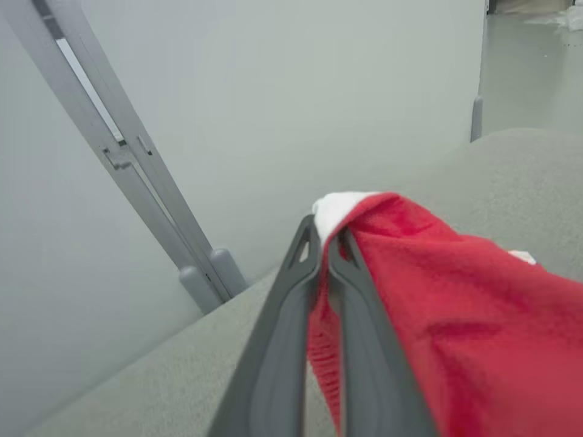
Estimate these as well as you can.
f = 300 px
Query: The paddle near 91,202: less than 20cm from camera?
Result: Not in frame.
Query: Distance from pixel 60,318 to pixel 581,152? Give it in cm. A rough figure will do. Number only.
Result: 85
